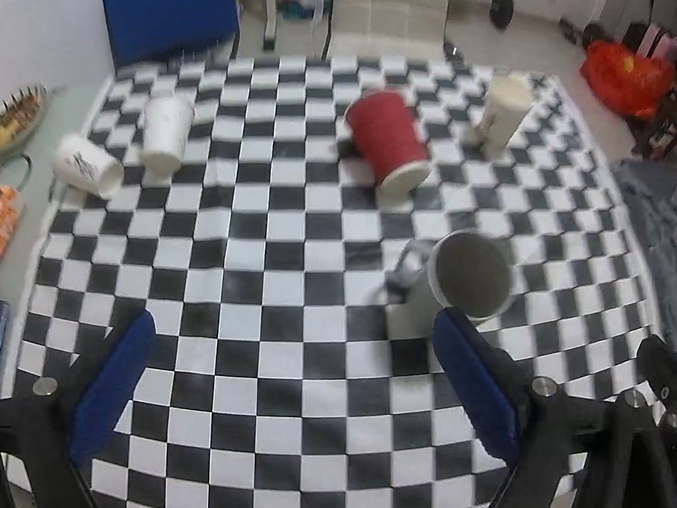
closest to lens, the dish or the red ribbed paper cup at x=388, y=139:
the red ribbed paper cup
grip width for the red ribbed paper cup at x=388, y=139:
0.074 metres
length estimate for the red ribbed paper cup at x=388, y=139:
0.128 metres
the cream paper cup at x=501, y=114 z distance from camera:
0.424 metres
